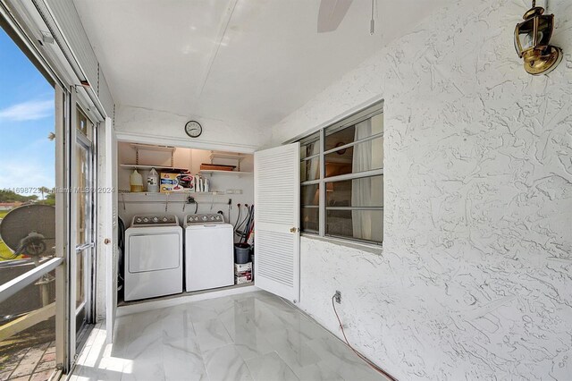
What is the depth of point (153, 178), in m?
3.58
